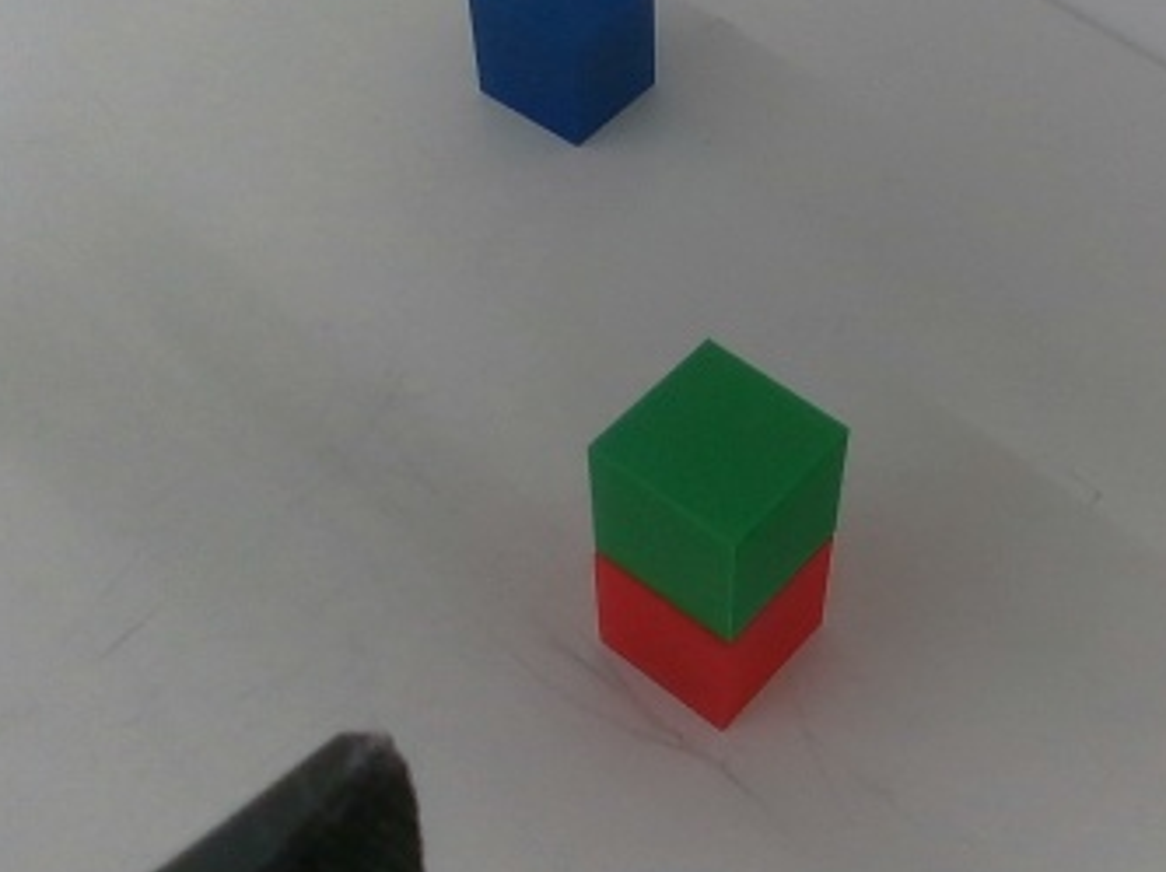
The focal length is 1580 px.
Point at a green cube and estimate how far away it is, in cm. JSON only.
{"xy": [719, 467], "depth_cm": 40.4}
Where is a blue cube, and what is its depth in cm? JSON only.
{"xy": [561, 1], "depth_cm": 59.1}
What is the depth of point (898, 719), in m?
0.480
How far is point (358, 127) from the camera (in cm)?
61.6
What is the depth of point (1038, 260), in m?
0.608
